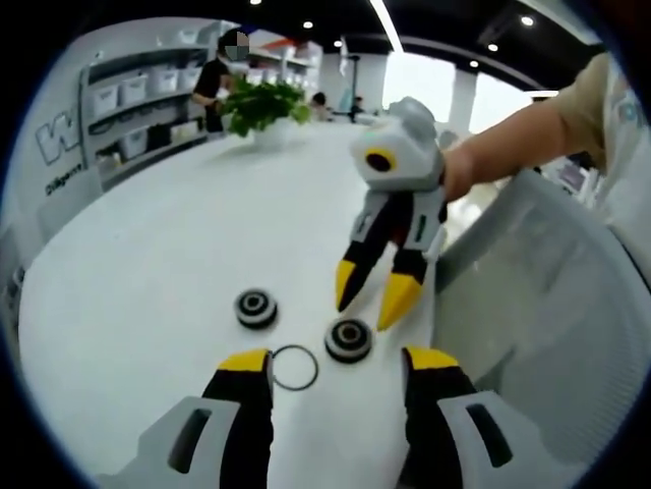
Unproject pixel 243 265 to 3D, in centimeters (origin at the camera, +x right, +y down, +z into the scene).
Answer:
(-11.6, 1.9, 26.3)

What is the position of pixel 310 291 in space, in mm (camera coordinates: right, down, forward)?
(-25, 46, 239)

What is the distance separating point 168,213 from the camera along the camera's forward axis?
362 millimetres

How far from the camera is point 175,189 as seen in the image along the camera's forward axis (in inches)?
18.13

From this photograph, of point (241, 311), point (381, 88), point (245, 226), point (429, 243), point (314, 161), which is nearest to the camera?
point (429, 243)

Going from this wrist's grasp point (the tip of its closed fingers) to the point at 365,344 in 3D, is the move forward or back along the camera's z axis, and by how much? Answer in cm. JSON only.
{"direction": "forward", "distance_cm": 5.9}

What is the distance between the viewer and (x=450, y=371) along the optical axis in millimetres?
74

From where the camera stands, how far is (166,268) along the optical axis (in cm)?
24.3

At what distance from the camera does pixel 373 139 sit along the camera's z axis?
0.513 feet

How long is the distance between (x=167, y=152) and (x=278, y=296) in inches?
99.33

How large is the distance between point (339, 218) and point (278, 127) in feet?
1.84

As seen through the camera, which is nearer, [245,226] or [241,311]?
[241,311]

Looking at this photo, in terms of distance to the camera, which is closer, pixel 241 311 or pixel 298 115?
pixel 241 311

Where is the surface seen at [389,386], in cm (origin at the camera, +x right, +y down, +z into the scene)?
(4.9, 11.9, 15.8)

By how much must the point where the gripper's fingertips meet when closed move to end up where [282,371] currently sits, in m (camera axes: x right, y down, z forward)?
(-0.048, 0.047, 0.050)

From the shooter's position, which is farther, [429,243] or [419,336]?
[419,336]

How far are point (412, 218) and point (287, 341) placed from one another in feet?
0.54

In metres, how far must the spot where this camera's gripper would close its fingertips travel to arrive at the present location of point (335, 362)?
0.07

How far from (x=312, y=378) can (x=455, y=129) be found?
539.5 centimetres

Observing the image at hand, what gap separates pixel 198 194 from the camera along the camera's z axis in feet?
1.41

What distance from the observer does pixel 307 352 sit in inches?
7.15

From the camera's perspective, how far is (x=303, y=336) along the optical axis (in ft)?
0.64

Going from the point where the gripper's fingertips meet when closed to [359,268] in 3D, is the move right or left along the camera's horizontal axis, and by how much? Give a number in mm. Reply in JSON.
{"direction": "right", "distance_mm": 21}

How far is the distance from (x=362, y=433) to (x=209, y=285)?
0.23 m

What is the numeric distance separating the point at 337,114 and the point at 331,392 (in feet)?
7.06

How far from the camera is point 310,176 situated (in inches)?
20.30

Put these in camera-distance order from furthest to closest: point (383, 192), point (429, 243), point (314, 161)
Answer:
point (314, 161), point (383, 192), point (429, 243)
